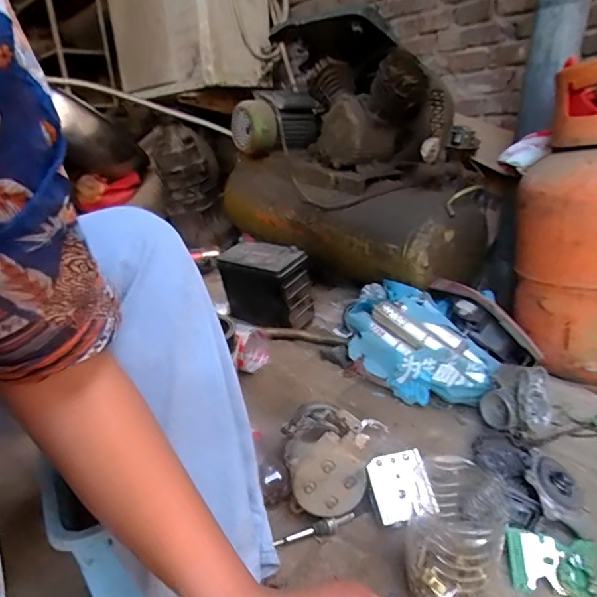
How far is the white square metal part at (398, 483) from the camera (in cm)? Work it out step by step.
Edges: (384, 455), (406, 522)
Actual size ≈ 10.3 cm
Size in pixels = √((406 − 384)² + (522 − 455)²) = 71 px
Focal length ≈ 430 px
Depth = focal length × actual size ÷ size in pixels = 430 × 10.3 ÷ 71 = 62.4 cm
